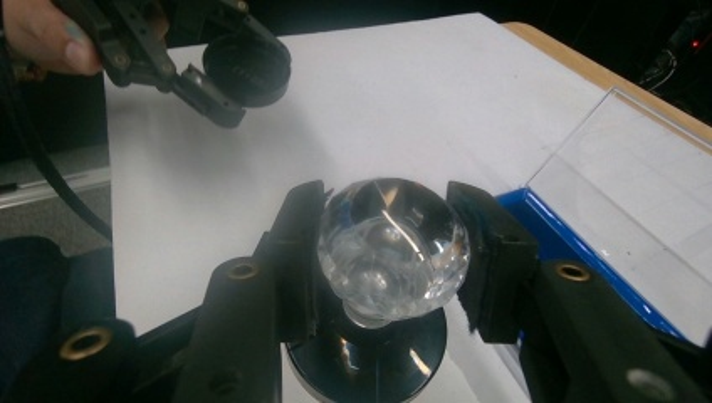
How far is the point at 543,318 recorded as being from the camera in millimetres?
68

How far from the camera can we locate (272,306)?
0.208ft

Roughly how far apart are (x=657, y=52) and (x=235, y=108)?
6.304 ft

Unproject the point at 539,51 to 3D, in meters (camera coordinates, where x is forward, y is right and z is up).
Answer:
(0.465, 0.238, 0.195)

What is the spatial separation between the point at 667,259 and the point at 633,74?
1.716 metres

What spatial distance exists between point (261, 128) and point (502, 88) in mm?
260

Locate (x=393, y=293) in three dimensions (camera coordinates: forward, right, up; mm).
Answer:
(79, 9, -20)

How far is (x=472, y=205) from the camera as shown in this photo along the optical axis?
0.092 meters

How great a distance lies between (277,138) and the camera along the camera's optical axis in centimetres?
30.4

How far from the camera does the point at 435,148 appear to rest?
31.2 centimetres

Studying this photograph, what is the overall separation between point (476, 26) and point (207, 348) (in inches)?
21.75

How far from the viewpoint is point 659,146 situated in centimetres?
21.8

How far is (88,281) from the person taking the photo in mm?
228

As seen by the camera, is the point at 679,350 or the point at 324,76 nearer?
the point at 679,350

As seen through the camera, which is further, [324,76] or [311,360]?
[324,76]

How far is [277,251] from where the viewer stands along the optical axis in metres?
0.078

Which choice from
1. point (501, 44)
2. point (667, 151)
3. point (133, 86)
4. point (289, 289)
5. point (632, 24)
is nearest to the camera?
point (289, 289)

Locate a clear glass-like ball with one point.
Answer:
[393, 244]
